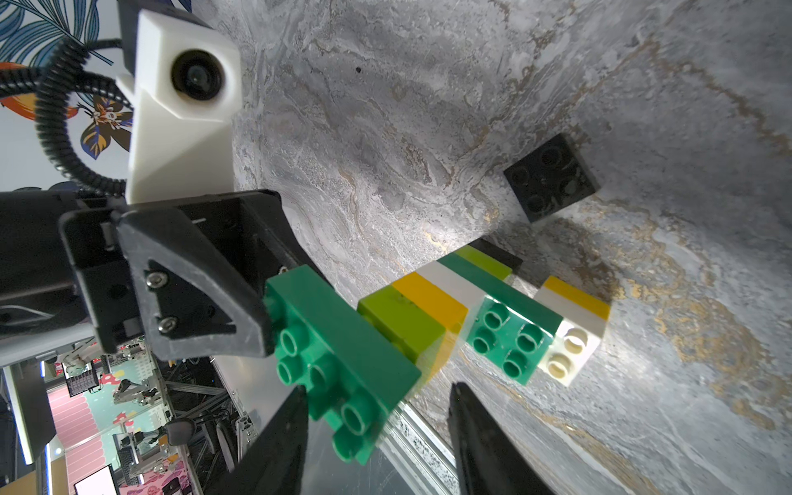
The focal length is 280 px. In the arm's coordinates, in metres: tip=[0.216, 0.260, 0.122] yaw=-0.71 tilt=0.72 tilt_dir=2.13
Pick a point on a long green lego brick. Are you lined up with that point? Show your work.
Long green lego brick: at (334, 354)
Spot straight below the gripper: (385, 399)
Gap right in the picture ≈ -0.012 m
Gap up in the picture ≈ 0.017 m
Picture right, in the arm's axes = (cos(yaw), sin(yaw)) = (cos(-0.71), sin(-0.71)) = (0.758, -0.652)
Picture up, in the arm's axes = (-sin(yaw), cos(yaw)) = (0.652, 0.758)
Move = gap right × picture right + gap up × picture up = -0.012 × (0.758, -0.652) + 0.017 × (0.652, 0.758) = (0.002, 0.021) m
Goal = tip + move = (0.216, 0.260) + (0.002, 0.021) = (0.218, 0.281) m
Length of the move = √(0.002² + 0.021²) = 0.021 m
Lined up (within 0.02 m)? 0.021 ≥ 0.02, so no
